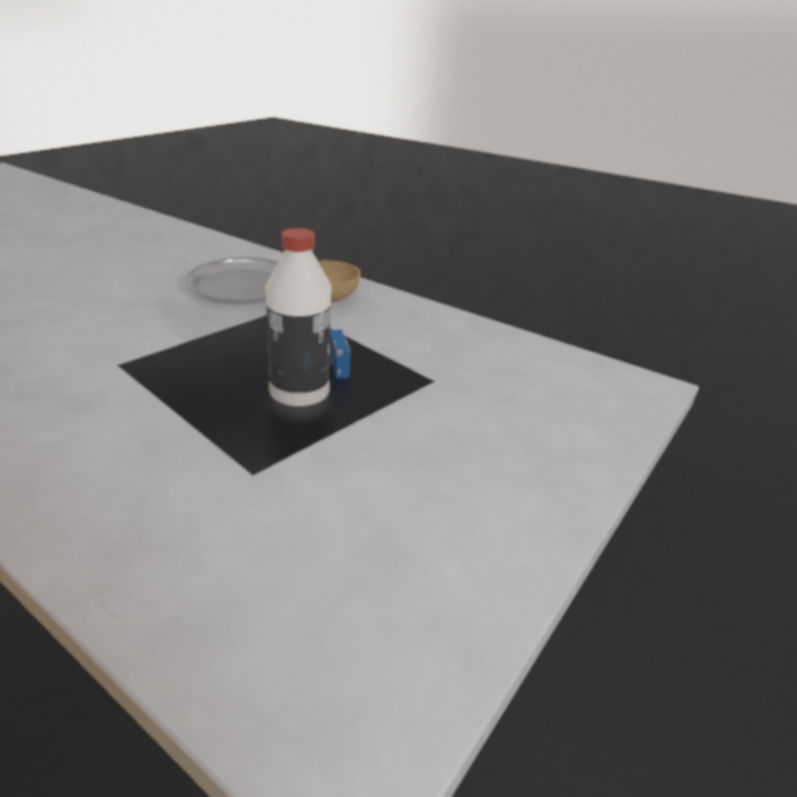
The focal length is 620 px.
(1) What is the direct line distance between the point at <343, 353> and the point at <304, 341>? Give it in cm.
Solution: About 8.2 cm
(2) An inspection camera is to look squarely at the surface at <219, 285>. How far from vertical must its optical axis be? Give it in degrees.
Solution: About 0 degrees
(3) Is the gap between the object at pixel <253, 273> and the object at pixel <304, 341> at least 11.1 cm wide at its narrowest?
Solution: Yes
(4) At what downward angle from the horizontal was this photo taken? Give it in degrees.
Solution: About 32 degrees
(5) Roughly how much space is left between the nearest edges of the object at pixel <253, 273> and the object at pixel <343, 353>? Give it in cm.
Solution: About 16.6 cm
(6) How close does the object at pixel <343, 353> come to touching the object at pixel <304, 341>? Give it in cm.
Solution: About 1.5 cm
